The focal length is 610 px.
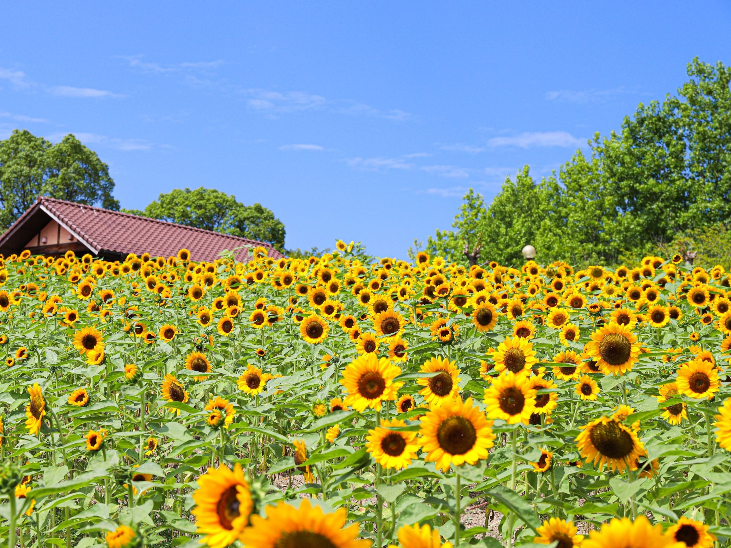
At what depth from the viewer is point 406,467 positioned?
229 centimetres

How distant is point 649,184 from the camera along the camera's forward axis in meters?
41.5

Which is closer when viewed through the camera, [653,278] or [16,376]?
[16,376]

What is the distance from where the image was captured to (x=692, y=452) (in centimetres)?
245

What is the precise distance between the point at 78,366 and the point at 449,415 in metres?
4.03

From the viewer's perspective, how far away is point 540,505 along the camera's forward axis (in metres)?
2.54

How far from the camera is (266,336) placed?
19.0 ft

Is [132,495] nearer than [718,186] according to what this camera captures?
Yes

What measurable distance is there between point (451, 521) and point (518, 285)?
17.6 feet

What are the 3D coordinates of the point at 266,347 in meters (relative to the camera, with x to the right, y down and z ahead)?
(-0.85, 0.64, 5.22)

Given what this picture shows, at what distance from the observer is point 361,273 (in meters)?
8.05

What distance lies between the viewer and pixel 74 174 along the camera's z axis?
46.4m

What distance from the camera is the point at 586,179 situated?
44719 millimetres

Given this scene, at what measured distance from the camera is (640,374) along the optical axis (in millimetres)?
4184

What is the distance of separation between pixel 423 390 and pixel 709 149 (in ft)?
151

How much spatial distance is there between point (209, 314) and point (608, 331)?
3595 millimetres

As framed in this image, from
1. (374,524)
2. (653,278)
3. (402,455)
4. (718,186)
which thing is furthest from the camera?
(718,186)

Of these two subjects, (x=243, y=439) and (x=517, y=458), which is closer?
(x=517, y=458)

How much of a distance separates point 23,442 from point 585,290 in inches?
225

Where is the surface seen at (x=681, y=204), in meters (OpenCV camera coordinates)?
(21.76, -4.77, 41.69)

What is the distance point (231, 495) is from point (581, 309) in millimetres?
4529

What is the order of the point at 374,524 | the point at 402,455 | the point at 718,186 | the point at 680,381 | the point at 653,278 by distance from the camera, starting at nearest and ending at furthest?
the point at 402,455 < the point at 680,381 < the point at 374,524 < the point at 653,278 < the point at 718,186

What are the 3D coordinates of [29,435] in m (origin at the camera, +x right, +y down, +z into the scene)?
(-1.78, 0.86, 3.21)
